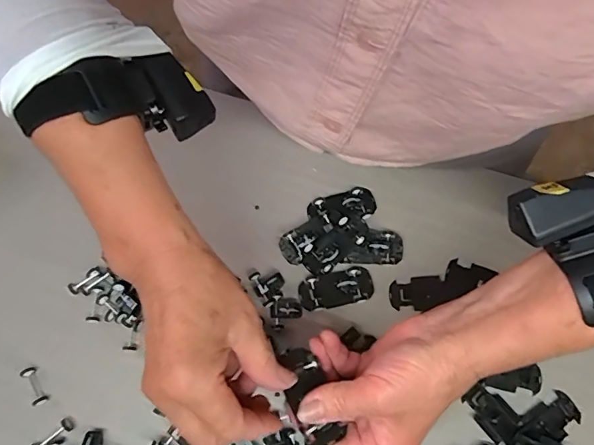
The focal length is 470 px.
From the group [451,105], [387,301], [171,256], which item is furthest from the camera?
[387,301]

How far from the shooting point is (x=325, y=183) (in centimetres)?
46.0

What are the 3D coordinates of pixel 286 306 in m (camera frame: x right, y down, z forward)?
(-0.009, 0.072, 0.399)

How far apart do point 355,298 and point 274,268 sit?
0.077 metres

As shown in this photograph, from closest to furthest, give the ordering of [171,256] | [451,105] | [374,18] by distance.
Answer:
1. [374,18]
2. [451,105]
3. [171,256]

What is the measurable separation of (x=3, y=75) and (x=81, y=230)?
19.3 centimetres

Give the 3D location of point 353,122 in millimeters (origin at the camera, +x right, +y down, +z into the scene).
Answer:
(35, -62, 285)

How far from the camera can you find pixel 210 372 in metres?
0.247

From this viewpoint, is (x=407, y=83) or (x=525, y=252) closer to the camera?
(x=407, y=83)

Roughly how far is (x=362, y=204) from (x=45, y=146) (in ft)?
0.872

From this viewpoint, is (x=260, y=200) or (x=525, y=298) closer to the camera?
(x=525, y=298)

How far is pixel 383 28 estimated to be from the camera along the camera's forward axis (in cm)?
21.4

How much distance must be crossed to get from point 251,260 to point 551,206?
248 mm

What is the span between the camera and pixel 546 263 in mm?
285

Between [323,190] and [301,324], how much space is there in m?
0.133

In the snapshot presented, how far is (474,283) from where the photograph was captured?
0.414 meters

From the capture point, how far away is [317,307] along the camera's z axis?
0.401 metres

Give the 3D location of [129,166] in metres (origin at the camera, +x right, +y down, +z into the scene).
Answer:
(-0.094, -0.031, 0.264)

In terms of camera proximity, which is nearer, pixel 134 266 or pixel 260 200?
pixel 134 266

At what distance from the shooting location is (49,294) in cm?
40.3

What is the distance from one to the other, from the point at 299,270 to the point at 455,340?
173mm

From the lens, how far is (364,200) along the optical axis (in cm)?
43.8

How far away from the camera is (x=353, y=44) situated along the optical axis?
0.233 meters
